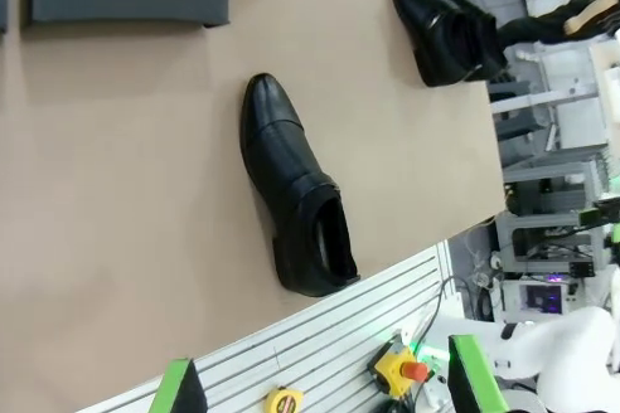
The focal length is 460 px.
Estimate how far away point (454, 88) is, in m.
0.866
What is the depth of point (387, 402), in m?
0.883
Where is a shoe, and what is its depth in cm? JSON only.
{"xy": [314, 265], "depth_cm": 49.9}
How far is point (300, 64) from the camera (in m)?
0.603
